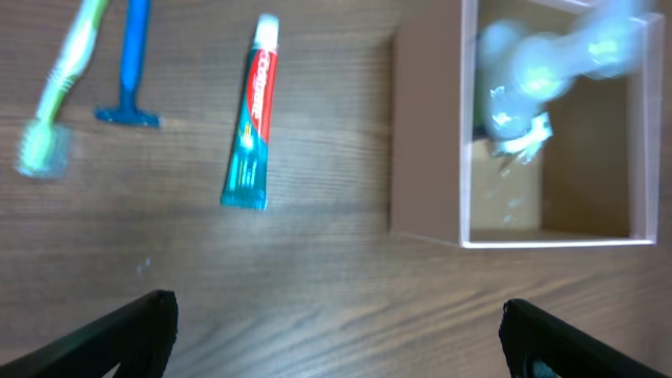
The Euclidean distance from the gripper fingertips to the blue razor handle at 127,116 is 8.6 inches.
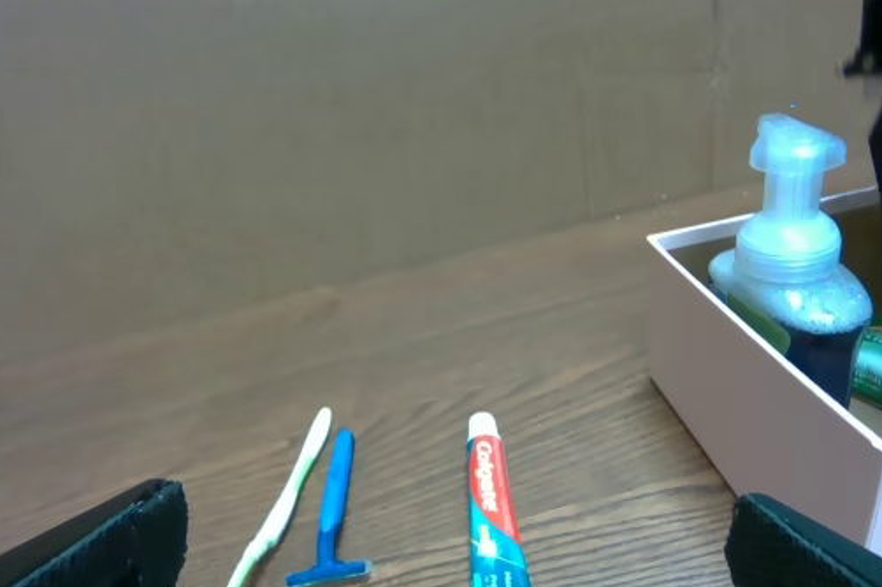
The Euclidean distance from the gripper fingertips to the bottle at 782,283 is 8.7 inches.
